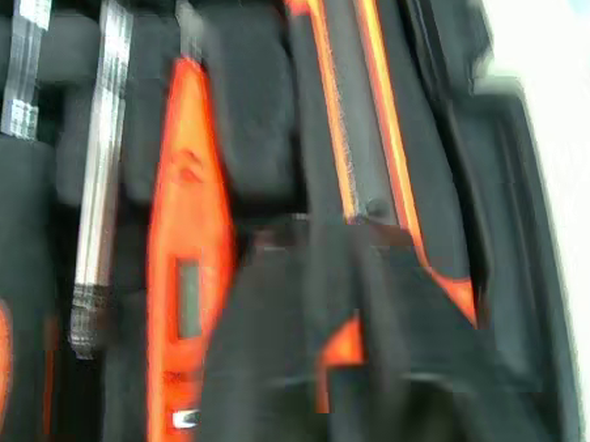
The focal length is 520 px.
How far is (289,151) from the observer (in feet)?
0.409

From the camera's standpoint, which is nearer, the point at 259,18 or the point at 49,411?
the point at 49,411

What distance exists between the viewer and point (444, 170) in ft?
0.393

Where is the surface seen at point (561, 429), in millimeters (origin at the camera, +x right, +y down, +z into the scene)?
(51, 40, 100)

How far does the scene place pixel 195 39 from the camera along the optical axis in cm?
13.3

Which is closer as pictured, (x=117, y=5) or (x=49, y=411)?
(x=49, y=411)

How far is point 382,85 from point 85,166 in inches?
2.93

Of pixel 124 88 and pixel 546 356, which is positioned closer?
pixel 546 356

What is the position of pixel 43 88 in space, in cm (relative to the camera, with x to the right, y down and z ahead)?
(-6.3, -3.3, 12.7)

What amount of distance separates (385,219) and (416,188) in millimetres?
10

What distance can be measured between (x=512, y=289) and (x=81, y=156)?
0.338ft

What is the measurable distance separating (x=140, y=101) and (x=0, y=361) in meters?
0.066

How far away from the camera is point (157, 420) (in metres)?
0.101

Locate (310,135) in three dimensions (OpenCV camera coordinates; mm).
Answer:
(4, -21, 123)

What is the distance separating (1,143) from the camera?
117 mm

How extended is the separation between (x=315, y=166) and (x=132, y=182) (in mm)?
44

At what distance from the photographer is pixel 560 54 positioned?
16.5 centimetres

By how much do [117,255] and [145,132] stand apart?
1.21 inches

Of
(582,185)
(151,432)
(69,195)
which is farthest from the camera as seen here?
(582,185)

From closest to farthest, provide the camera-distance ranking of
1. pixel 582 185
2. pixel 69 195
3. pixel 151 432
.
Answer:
pixel 151 432, pixel 69 195, pixel 582 185

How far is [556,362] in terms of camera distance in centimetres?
10.5

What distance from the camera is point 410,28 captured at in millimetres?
136

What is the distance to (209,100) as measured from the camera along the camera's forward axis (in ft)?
0.417
